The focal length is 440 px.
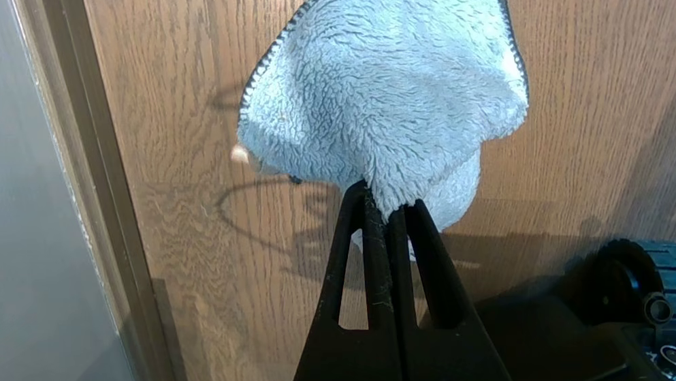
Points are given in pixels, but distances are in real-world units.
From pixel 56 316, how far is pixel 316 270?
0.29 metres

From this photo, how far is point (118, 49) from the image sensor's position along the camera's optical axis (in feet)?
1.47

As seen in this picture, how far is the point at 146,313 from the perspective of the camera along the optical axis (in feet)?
1.91

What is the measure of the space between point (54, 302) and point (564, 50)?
0.55 metres

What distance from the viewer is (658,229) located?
525 millimetres

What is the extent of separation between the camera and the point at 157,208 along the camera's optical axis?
1.750 feet

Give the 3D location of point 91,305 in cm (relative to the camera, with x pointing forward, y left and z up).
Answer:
(48.3, 27.1, -12.7)

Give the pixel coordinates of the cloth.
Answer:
[383, 94]

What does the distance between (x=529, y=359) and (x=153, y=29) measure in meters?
0.48

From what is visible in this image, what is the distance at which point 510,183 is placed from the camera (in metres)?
0.51

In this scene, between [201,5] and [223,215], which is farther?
[223,215]

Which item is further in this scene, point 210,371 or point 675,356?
point 210,371

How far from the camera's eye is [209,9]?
0.43 m

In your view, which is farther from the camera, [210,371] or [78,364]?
[210,371]

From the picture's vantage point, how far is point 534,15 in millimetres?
422

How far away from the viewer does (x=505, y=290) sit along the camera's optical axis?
22.75 inches

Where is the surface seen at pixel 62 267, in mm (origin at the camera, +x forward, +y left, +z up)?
(432, 269, -76)

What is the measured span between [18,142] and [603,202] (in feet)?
1.95
